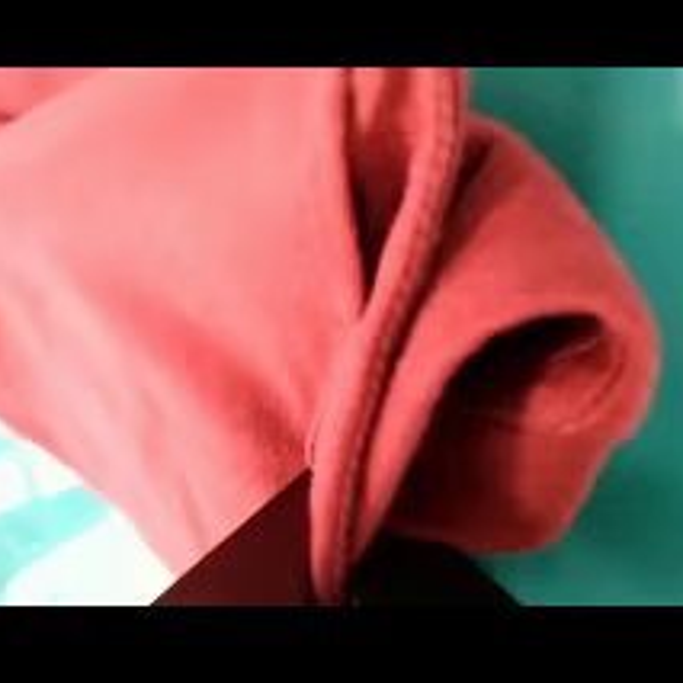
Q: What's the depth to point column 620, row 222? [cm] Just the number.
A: 16.0
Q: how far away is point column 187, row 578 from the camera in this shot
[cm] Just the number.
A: 10.9
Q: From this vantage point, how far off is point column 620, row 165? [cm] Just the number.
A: 15.7
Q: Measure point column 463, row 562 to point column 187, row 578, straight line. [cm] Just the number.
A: 4.3
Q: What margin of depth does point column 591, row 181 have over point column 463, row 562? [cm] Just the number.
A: 4.6
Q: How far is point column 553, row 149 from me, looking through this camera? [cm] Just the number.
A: 16.4
